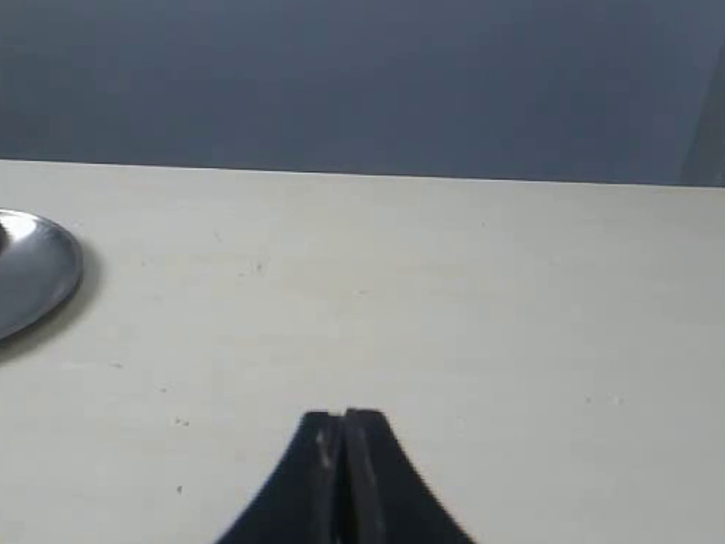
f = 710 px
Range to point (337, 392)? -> Depth: 43.4 cm.
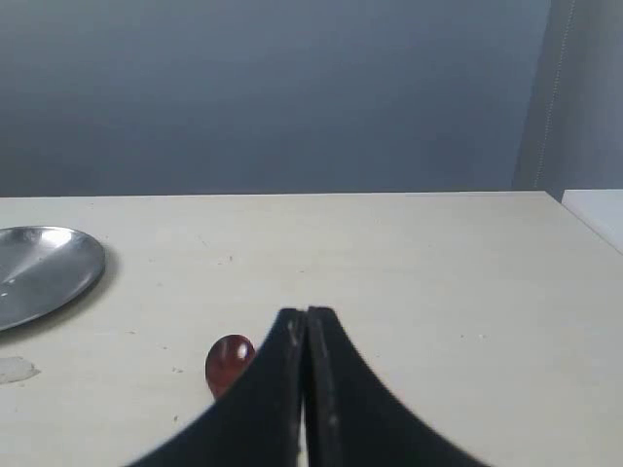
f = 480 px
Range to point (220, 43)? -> Depth: 82.2 cm.
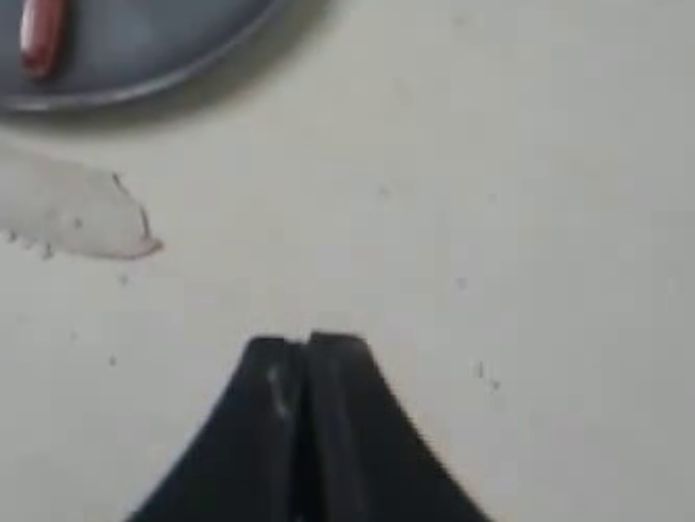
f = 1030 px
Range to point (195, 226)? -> Depth: 32.6 cm.
